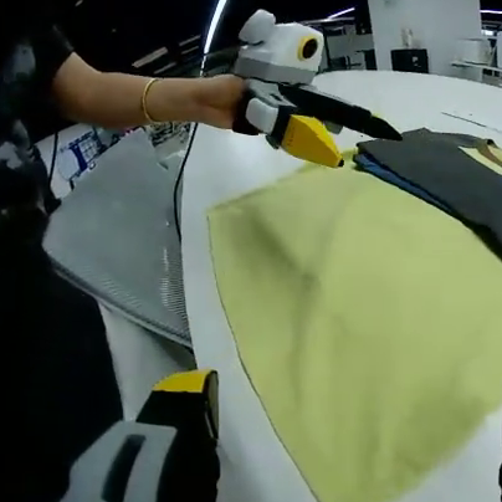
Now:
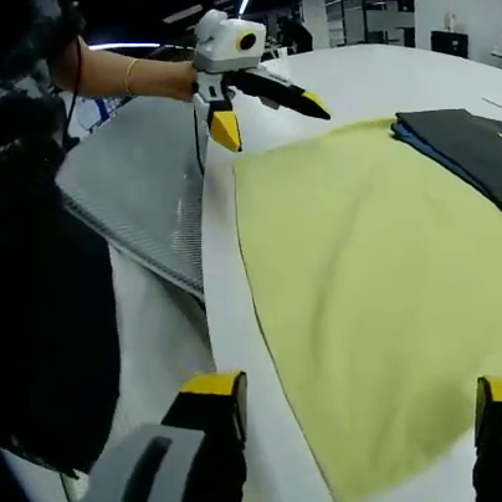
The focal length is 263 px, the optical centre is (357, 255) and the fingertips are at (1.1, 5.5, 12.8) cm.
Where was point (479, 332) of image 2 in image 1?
[453, 346]
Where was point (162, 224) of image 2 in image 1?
[146, 278]
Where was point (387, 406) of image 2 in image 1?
[373, 425]
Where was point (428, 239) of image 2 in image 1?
[394, 266]
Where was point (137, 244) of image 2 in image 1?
[126, 301]
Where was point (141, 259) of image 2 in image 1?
[131, 315]
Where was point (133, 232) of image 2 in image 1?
[121, 290]
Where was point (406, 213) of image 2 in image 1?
[372, 243]
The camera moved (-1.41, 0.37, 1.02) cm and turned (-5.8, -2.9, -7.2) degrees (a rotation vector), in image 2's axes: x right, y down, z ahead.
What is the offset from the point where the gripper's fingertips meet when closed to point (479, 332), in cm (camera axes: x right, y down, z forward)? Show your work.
In image 1: (453, 346)
Lens distortion: too large to triangulate
Estimated depth ≈ 15.0 cm
Right of the camera ≈ 7.8 cm
Down from the camera ≈ 4.9 cm
From the fingertips = (right, down, depth) - fingertips = (7.8, 4.9, 15.0) - (1.1, 5.5, 12.8) = (6.7, -0.6, 2.2) cm
Between the fingers? no
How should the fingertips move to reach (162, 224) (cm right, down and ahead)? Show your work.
In image 1: (146, 278)
Lens distortion: too large to triangulate
Estimated depth ≈ 19.7 cm
Right of the camera ≈ -18.4 cm
Down from the camera ≈ -3.0 cm
From the fingertips = (right, down, depth) - fingertips = (-18.4, -3.0, 19.7) - (1.1, 5.5, 12.8) = (-19.5, -8.5, 6.9) cm
Between the fingers? no
